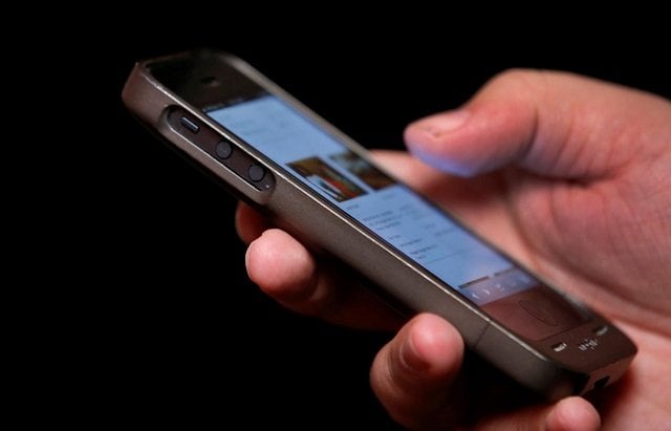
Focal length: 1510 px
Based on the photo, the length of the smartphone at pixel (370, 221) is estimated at 13.2 centimeters.
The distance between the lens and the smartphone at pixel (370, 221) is 35.0 centimeters.
